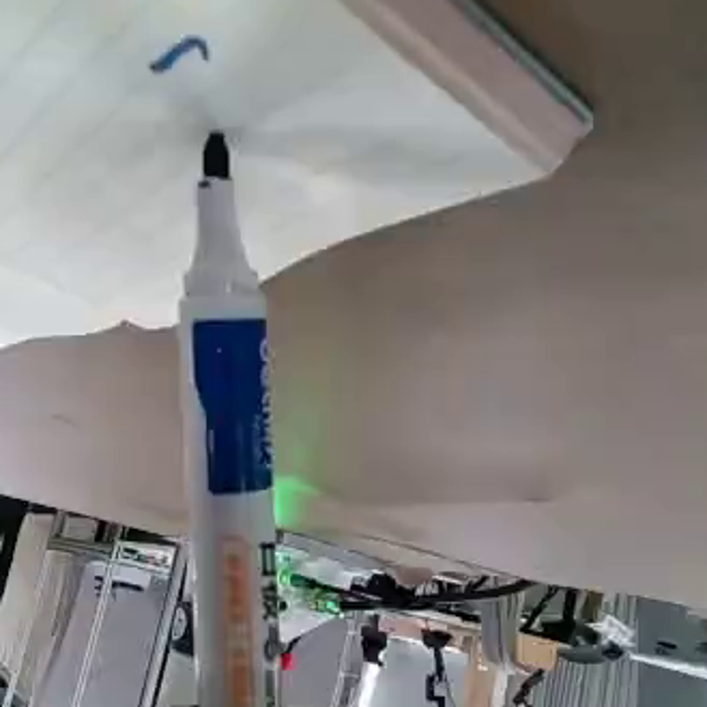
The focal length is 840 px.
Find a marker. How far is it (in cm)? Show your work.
Pixel: (222, 308)
Endpoints: (191, 534), (273, 531)
Size in the image = √((273 − 191)² + (534 − 531)²) = 82 px
Actual size ≈ 1.3 cm
Distance from the camera = focal length × actual size ÷ size in the image = 840 × 1.3 ÷ 82 = 13.3 cm
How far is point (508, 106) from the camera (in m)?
0.112
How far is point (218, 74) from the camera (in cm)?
11.4
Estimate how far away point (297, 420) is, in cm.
35.6
